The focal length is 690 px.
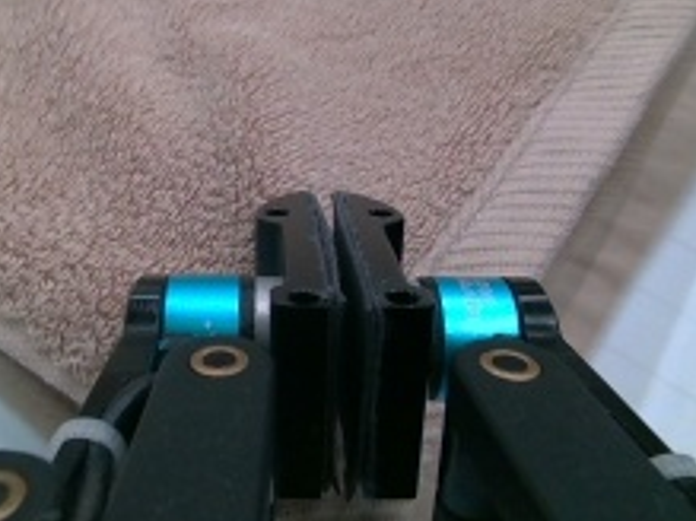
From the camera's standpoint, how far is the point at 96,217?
151mm

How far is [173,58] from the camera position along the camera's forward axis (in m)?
0.18

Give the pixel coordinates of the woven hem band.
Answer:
[602, 90]

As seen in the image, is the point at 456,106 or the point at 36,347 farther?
the point at 456,106

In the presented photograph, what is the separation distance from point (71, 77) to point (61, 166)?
29 millimetres

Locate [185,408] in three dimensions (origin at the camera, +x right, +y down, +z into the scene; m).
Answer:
(-0.015, 0.014, 0.064)

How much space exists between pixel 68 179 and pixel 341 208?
79 mm

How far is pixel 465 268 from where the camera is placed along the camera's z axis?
15.0 centimetres

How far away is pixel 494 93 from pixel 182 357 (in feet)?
0.46

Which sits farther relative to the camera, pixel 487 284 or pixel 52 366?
pixel 52 366

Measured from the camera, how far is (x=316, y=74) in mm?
184

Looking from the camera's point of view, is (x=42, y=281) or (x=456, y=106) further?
(x=456, y=106)

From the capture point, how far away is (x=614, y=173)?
202 mm

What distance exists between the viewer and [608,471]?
6.1 cm

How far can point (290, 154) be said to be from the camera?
0.548 ft

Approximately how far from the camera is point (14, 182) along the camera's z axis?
154 mm

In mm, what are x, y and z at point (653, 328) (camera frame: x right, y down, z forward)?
(72, 16, 176)

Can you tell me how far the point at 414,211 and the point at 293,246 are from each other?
0.07m
